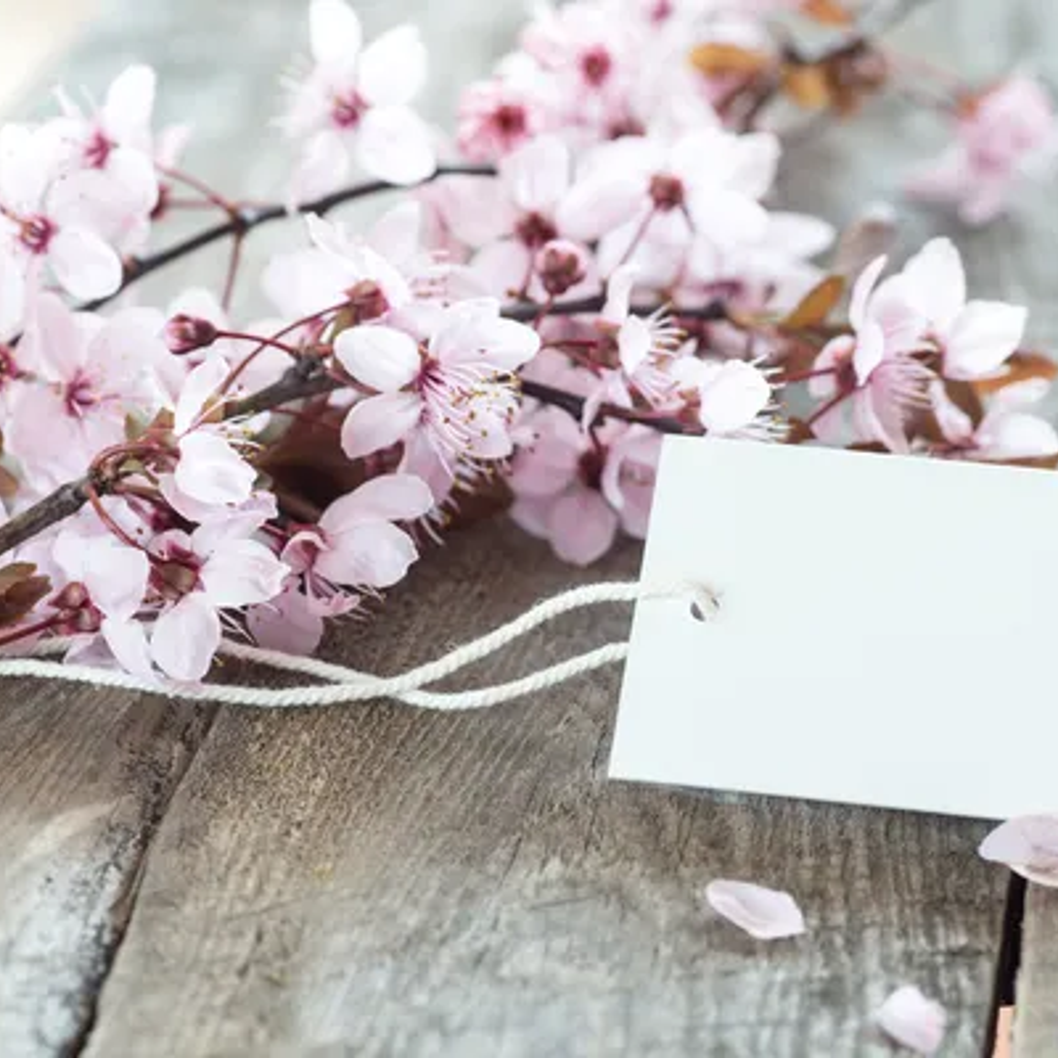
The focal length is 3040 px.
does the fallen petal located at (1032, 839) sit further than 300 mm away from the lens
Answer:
yes
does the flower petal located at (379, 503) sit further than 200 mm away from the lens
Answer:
yes
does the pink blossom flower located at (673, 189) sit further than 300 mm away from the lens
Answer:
yes
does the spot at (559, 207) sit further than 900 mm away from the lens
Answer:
no
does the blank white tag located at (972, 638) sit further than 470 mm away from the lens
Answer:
no
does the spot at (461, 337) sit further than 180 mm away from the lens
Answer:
yes
